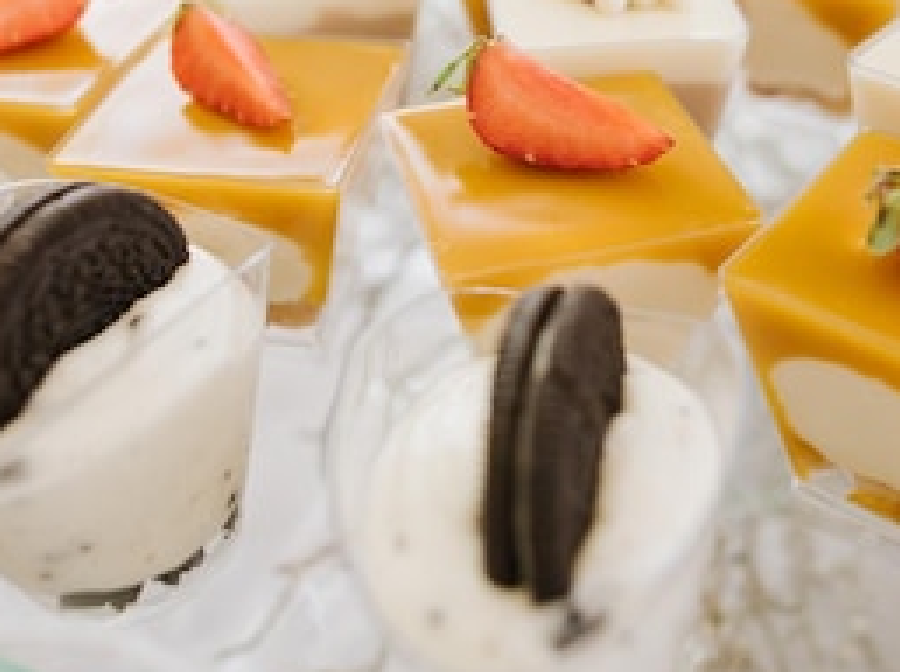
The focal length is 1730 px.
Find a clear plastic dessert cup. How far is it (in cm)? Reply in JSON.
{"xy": [625, 568], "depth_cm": 21.5}
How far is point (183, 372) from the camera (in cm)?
24.8
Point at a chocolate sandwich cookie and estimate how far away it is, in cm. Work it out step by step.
Position in the image: (548, 435)
Endpoints: (527, 589), (572, 288)
Apparent size = sqrt((572 - 527)^2 + (589 - 288)^2) = 304 px
Physical size ≈ 3.8 cm
Depth = focal length * physical size / apparent size = 1730 * 3.8 / 304 = 21.6 cm
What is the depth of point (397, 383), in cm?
24.5
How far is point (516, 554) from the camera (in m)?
0.212
